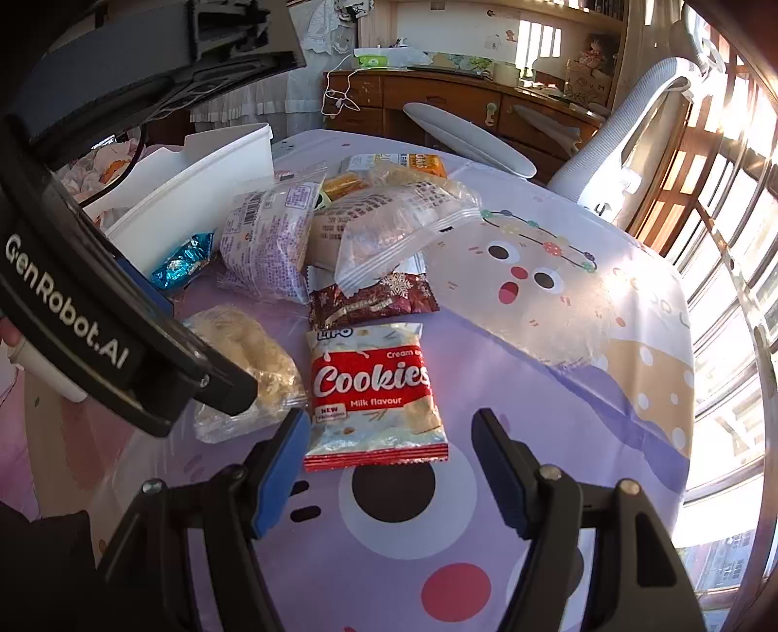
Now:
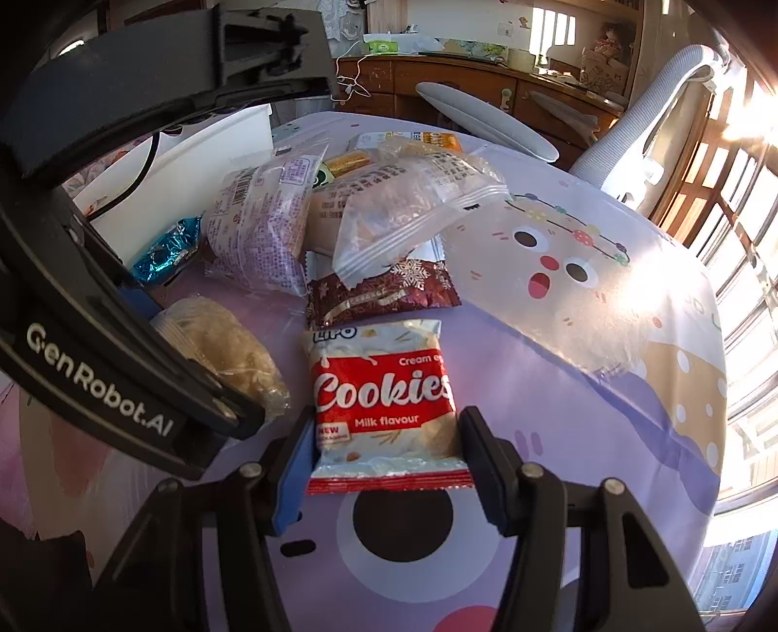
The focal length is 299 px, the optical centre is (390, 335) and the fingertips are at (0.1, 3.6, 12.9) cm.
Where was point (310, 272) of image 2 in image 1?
[312, 283]
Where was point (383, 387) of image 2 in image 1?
[374, 375]
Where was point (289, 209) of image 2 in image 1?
[294, 230]
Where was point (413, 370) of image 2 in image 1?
[397, 361]
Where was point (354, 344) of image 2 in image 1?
[351, 341]
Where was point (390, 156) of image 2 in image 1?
[379, 181]
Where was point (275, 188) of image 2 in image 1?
[282, 211]
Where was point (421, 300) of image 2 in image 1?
[405, 307]
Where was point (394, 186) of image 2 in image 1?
[382, 213]
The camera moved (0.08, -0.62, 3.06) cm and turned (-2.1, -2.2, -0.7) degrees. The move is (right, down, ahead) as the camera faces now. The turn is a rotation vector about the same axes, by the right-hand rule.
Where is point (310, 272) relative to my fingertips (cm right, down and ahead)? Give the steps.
In image 1: (312, 283)
Lens distortion: small
Corrected for the turn = (312, 283) rotated by (2.1, 2.2, 0.7) degrees = (324, 271)
Shift in x = 324 - 310 = 14 px
Pixels from centre = 324 - 390 = -66 px
Depth = (focal length * move right - pixels from centre * move ahead) / shift = (299 * 0.08 - (-66) * 3.06) / 14 = (23.92 - (-201.96)) / 14 = 225.88 / 14 = 16.1 cm
Right of the camera: about -4.5 cm
Down from the camera: about -3.6 cm
Offset = (right, down, depth) - fingertips = (-4.5, -3.6, 16.1) - (0.1, 3.6, 12.9) = (-4.6, -7.2, 3.2) cm
Is that point where the fingertips would close? no
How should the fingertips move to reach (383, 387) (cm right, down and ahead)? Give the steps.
In image 1: (374, 375)
Lens distortion: small
Corrected for the turn = (374, 375) rotated by (2.1, 2.2, 0.7) degrees = (385, 364)
Shift in y = 364 - 387 = -23 px
Pixels from centre = 364 - 335 = 29 px
Depth = (focal length * move down - pixels from centre * move ahead) / shift = (299 * (-0.62) - 29 * 3.06) / (-23) = (-185.38 - 88.74) / (-23) = -274.12 / (-23) = 11.9 cm
Right of the camera = (x - centre x) * depth / focal length = (383 - 390) * 11.9 / 299 = -0.3 cm
Down from the camera = (y - centre y) * depth / focal length = (387 - 335) * 11.9 / 299 = 2.1 cm
Offset = (right, down, depth) - fingertips = (-0.3, 2.1, 11.9) - (0.1, 3.6, 12.9) = (-0.4, -1.5, -1.0) cm
Is that point where the fingertips would close? maybe
